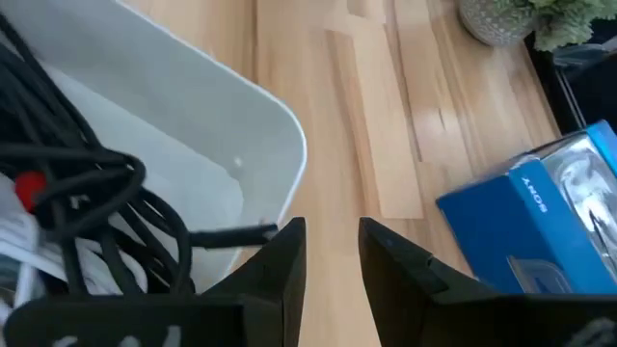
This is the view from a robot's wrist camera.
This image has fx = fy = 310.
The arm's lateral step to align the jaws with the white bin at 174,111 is 86mm left.
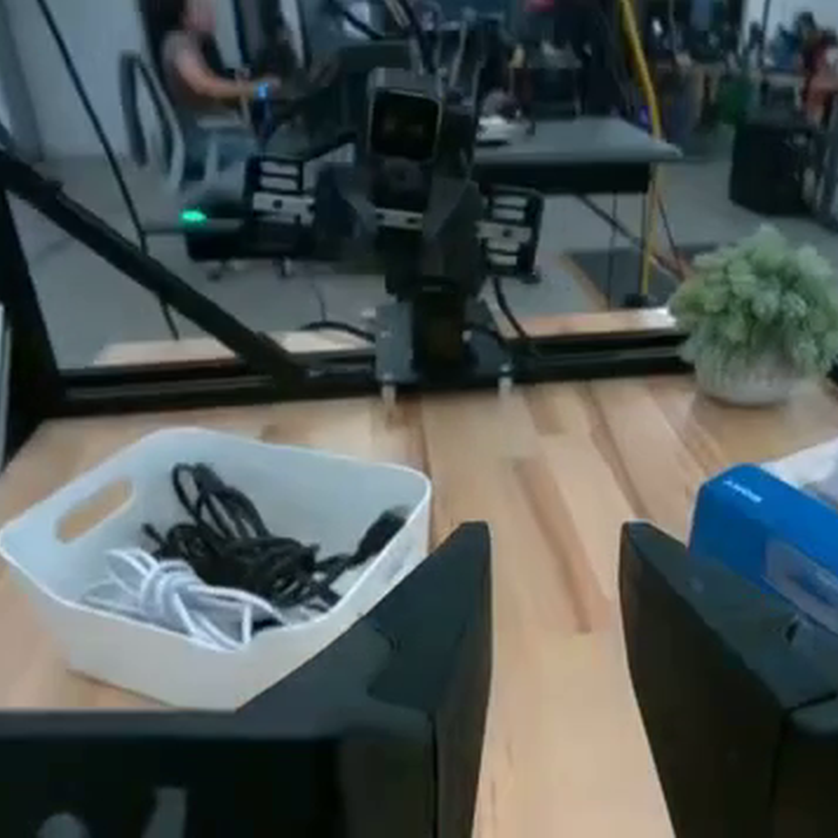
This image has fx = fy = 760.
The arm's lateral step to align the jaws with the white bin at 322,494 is 115mm left.
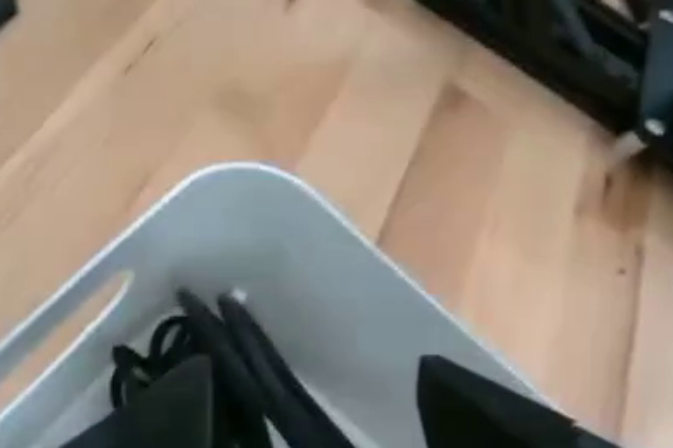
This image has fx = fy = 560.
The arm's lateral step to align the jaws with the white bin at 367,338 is 20mm right.
